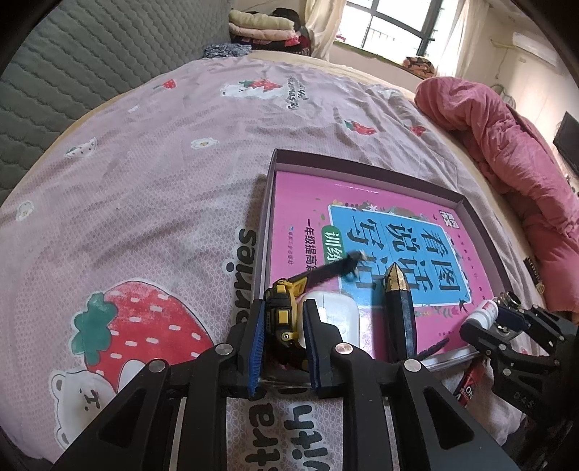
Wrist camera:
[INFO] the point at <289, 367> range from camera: 11.1 cm.
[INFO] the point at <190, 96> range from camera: 36.1 cm.
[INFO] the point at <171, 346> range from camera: 12.5 cm.
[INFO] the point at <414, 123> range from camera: 49.1 cm.
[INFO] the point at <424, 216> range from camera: 25.5 cm.
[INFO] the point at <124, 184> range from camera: 19.4 cm.
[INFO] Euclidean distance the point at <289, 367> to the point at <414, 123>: 67.7 cm.
